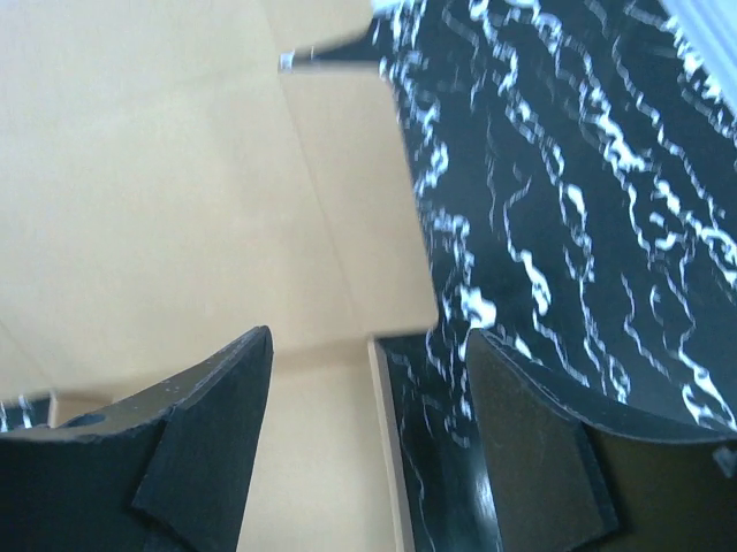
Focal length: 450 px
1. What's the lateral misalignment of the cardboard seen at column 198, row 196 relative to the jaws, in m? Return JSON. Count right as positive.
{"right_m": -0.100}
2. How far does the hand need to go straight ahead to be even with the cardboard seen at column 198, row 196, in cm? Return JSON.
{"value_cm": 12.6}
